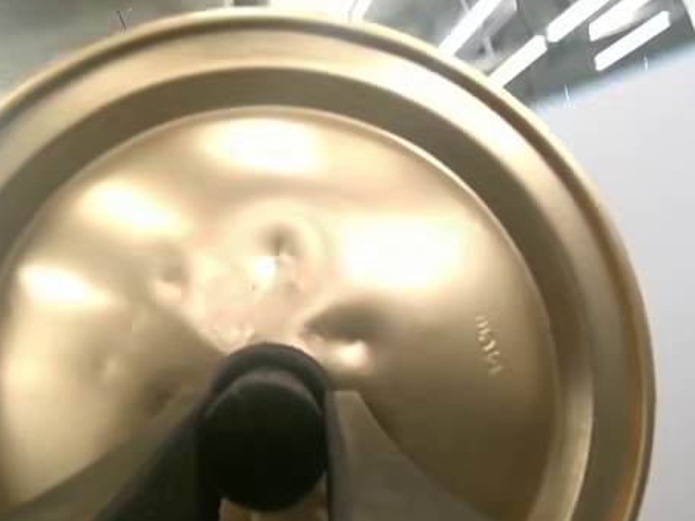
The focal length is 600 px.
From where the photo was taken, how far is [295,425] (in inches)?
4.59

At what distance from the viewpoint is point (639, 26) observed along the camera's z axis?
13.117 ft

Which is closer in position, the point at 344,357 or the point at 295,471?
the point at 295,471

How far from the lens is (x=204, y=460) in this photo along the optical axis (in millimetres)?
116

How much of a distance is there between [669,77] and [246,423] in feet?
1.518

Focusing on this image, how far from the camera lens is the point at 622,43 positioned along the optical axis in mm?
4002

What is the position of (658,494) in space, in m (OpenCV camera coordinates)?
(0.236, 0.177, 0.446)

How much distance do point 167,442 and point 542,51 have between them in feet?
13.986

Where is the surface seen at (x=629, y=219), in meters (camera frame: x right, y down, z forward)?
(0.209, -0.030, 0.444)

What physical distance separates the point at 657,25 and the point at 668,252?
4.283 m

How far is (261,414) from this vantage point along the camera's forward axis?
0.381 feet

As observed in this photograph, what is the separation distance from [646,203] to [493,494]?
368 millimetres

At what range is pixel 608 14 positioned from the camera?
13.085 ft

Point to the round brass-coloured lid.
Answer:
(453, 265)

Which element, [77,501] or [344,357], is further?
[344,357]

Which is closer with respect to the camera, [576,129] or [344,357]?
[344,357]

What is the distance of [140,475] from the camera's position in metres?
0.086

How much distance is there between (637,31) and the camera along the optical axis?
4.002 metres
